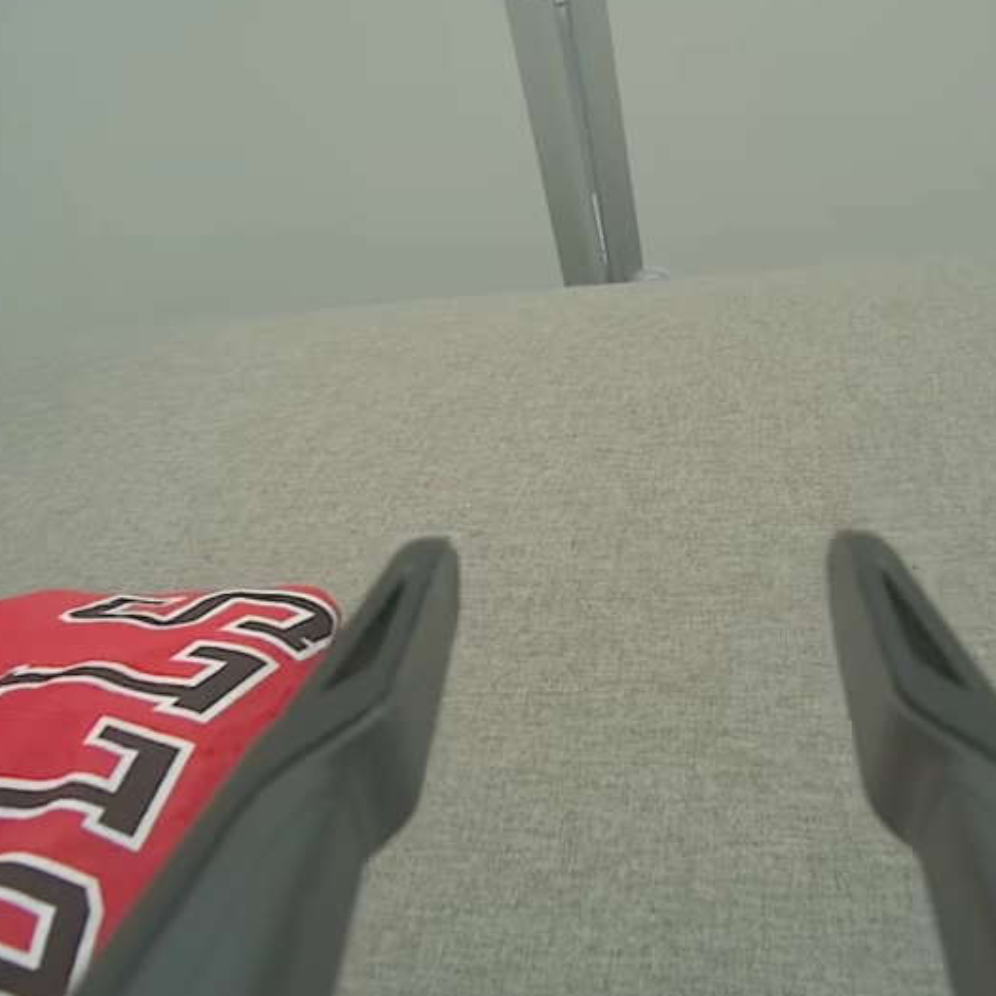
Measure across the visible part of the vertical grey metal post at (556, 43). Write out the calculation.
Real size ≈ 7.3 cm
Endpoints: (516, 51), (609, 34)
Size in the image = √((609 - 516)² + (51 - 34)²) = 95 px
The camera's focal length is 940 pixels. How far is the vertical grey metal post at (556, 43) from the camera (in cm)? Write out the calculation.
Distance from the camera = focal length · real size / size in the image = 940 · 7.3 / 95 = 72.2 cm
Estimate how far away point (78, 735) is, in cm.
20.2
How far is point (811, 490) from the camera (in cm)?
29.0
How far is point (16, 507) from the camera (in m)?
0.364
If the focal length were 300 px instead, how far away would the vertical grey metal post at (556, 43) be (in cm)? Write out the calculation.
Distance from the camera = focal length · real size / size in the image = 300 · 7.3 / 95 = 23.1 cm
